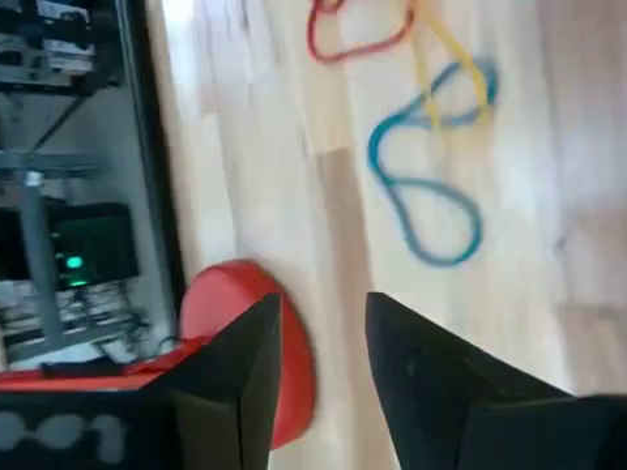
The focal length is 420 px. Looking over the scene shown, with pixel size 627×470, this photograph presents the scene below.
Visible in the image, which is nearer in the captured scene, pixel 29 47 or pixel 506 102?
pixel 506 102

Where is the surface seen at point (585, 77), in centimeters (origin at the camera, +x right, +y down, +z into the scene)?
(9.9, -5.7, 16.0)

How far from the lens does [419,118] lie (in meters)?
0.208

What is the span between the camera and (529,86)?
0.568ft

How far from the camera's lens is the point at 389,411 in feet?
0.295

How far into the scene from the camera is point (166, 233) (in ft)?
1.303

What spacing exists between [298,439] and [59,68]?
251.6 cm

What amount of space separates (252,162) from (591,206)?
20.9 cm

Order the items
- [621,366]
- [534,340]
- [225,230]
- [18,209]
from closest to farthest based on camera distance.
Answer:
[621,366], [534,340], [225,230], [18,209]

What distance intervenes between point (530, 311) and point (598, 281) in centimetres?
2.9

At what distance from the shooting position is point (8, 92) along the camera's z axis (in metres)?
2.199

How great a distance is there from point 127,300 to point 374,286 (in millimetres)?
2954

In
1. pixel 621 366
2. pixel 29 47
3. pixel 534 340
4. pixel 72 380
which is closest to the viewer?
pixel 621 366

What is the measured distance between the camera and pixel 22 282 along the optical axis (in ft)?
8.268

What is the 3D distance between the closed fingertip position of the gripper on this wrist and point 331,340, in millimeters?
172

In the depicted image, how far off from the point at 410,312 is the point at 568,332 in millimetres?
118

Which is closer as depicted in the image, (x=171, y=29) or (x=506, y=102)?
(x=506, y=102)

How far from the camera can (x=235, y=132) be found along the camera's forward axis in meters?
0.316

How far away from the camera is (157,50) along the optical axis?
38.4 cm

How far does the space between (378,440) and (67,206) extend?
2719 millimetres

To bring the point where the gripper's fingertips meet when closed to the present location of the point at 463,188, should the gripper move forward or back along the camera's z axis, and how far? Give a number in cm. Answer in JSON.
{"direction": "forward", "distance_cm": 8.9}

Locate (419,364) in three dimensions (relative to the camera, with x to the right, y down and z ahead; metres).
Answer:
(0.018, 0.023, 0.074)

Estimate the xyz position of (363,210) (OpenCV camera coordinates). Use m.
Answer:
(0.028, -0.014, 0.241)

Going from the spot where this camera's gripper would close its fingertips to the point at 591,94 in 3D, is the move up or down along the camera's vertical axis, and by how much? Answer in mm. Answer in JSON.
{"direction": "up", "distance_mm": 71}

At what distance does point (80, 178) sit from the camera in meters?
2.870

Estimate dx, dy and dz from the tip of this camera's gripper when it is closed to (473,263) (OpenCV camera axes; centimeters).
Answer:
(7.0, -0.7, 9.0)

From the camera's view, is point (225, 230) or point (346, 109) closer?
point (346, 109)
